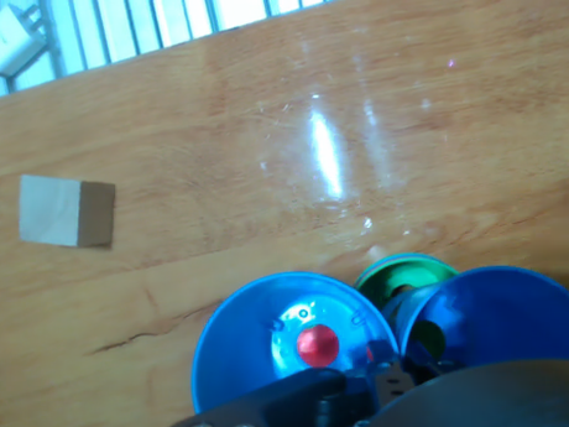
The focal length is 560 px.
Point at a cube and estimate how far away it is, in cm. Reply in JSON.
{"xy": [66, 206], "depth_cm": 40.6}
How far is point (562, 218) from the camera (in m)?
0.405
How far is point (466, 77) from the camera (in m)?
0.413
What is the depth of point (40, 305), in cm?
46.9
